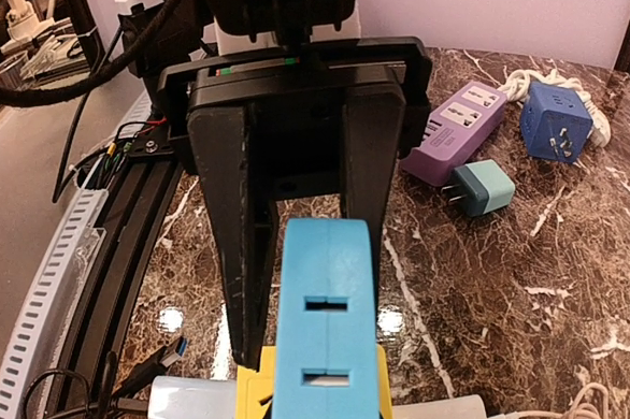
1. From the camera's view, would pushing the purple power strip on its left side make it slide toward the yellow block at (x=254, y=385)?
no
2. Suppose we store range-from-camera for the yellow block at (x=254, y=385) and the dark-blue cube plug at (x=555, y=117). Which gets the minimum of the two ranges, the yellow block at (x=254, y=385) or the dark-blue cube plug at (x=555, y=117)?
the yellow block
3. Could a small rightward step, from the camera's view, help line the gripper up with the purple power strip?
yes
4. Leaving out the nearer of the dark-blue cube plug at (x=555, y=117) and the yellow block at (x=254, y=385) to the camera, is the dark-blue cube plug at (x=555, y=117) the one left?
yes
